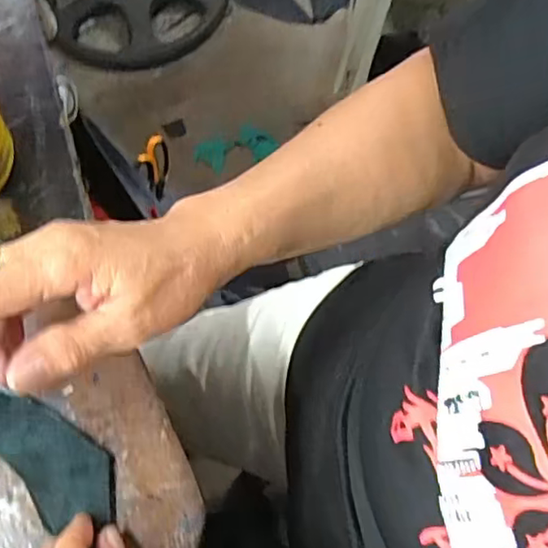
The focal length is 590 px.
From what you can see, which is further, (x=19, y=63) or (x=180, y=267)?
(x=19, y=63)

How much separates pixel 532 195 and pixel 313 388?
24.9 cm

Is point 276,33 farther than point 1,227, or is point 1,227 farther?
point 276,33

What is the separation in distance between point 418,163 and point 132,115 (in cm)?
117.7

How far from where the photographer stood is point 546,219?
0.740 feet

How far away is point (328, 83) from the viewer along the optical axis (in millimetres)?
1502

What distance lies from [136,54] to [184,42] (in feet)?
0.41

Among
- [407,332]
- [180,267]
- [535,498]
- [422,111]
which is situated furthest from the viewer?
[422,111]

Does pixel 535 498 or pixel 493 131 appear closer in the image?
pixel 535 498

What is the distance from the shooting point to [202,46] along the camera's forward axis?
4.920 ft

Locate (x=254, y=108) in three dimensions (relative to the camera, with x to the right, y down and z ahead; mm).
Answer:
(-55, -398, 1489)

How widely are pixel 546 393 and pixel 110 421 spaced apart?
216 mm

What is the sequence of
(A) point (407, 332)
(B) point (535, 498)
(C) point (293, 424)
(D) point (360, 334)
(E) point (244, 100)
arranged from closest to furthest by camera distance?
(B) point (535, 498) < (A) point (407, 332) < (D) point (360, 334) < (C) point (293, 424) < (E) point (244, 100)

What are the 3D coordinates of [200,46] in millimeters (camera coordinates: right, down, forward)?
(-187, -553, 1500)

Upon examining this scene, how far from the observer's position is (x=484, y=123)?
1.114 ft

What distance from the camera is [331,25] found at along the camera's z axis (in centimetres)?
152.3

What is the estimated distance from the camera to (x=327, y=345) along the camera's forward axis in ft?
1.49

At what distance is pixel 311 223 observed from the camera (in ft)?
1.10

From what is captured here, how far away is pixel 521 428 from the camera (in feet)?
0.73

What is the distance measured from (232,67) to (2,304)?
1.34 metres

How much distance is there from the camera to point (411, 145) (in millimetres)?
359

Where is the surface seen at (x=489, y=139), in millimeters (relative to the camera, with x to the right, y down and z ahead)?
(115, -71, 345)

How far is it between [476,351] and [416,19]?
4.562 feet
